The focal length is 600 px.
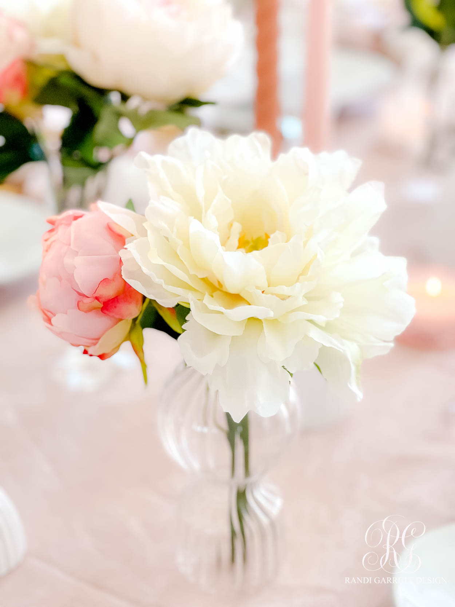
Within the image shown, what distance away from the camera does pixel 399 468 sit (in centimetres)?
48

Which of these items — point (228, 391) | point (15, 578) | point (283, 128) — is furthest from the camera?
point (283, 128)

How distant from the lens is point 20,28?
0.45 m

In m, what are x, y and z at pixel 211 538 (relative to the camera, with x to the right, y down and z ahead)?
(-0.01, 0.15, 0.40)

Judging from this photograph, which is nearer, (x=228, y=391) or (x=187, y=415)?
(x=228, y=391)

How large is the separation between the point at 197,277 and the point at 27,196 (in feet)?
2.19

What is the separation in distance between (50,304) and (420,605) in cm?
26

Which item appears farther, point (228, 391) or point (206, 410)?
point (206, 410)

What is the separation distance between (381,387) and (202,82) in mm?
314

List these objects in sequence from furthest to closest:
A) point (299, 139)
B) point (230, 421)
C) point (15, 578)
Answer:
point (299, 139)
point (15, 578)
point (230, 421)

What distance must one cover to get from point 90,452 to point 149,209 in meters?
0.30

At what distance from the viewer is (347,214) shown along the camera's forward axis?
282 mm

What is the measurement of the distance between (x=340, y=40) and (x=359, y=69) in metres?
0.24

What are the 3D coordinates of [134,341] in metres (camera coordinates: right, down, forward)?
(-0.05, 0.02, 0.30)

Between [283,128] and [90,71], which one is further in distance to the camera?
[283,128]

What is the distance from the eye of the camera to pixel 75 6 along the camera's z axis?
1.35ft

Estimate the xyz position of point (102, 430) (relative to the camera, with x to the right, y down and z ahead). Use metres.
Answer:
(-0.11, 0.11, 0.52)

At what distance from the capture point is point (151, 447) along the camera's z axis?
511 mm

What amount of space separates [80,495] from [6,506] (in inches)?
3.1

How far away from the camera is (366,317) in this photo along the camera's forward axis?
0.28 m

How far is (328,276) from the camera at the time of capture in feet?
0.90

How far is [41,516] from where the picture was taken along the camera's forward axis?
0.45 meters

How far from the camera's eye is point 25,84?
474mm
